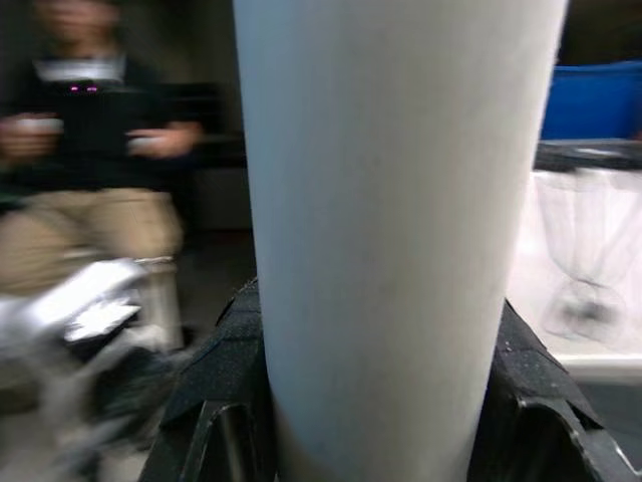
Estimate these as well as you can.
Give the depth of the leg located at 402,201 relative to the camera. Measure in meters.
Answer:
0.05 meters
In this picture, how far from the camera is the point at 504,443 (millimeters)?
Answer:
61 millimeters
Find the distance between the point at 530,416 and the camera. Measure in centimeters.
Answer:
6 centimeters
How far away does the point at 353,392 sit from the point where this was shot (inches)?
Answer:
2 inches
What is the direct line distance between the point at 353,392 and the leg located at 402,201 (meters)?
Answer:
0.03 meters
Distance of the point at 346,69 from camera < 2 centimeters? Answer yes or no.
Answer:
No
